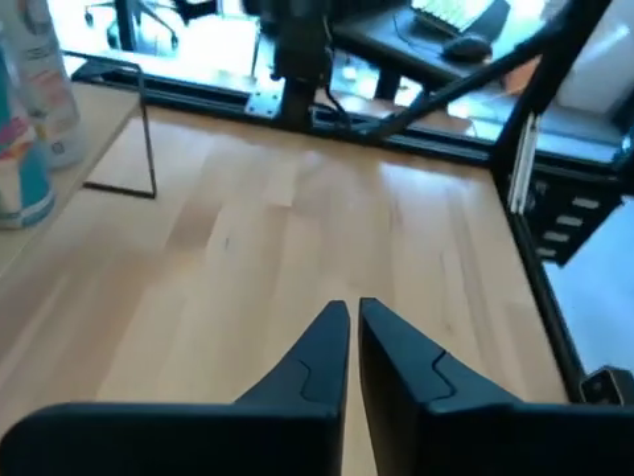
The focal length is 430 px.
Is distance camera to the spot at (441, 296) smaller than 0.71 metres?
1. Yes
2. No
1
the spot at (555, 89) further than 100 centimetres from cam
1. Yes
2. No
2
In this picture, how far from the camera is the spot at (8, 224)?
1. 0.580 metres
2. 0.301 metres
2
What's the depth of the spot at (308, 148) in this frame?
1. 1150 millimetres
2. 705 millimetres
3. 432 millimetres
2
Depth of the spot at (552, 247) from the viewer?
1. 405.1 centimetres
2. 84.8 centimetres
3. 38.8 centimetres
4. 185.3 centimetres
2
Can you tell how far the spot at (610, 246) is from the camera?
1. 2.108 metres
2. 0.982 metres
1
